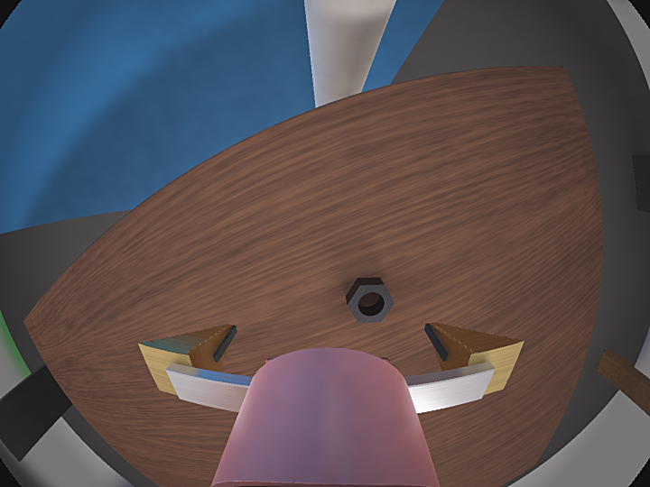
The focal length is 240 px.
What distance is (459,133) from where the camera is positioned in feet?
0.439

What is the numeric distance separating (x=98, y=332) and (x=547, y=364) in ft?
1.697

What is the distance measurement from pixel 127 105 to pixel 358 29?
316mm

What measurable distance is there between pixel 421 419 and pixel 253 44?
0.496m

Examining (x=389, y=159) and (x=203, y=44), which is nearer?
(x=389, y=159)

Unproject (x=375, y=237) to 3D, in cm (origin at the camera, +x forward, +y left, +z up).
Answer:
(14.8, -3.1, 0.4)

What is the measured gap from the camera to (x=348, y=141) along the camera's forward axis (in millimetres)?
136

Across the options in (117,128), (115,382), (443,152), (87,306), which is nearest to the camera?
(443,152)

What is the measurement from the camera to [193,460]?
0.691 ft

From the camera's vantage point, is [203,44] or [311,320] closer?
[311,320]

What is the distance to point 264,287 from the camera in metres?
0.154

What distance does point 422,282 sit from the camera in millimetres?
154

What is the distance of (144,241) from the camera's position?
148mm

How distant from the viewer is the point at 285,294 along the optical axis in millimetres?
155

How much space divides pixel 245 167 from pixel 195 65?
249 mm

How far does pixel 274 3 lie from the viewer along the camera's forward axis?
177mm

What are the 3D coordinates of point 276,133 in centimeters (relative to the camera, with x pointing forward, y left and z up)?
(13.5, 2.9, 6.7)
